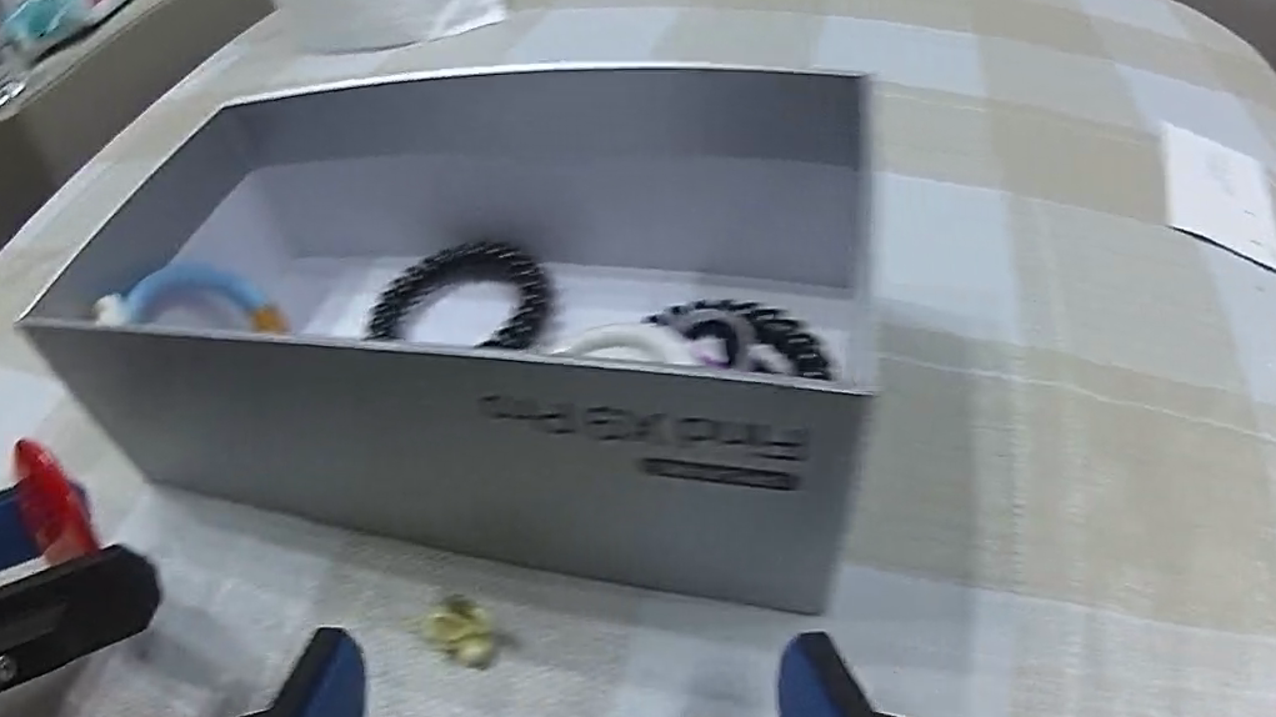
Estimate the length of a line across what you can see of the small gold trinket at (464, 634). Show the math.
Physical span ≈ 1.6 cm
Opposite edges: (430, 608), (495, 657)
Span in the image = √((495 - 430)² + (657 - 608)²) = 81 px
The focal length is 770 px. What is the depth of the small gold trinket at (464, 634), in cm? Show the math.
Distance = focal length × physical span / span in the image = 770 × 1.6 / 81 = 15.2 cm
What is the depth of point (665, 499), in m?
0.123
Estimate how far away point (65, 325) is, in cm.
14.0
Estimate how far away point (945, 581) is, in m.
0.140
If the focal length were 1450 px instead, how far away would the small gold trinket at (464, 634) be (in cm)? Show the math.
Distance = focal length × physical span / span in the image = 1450 × 1.6 / 81 = 28.6 cm
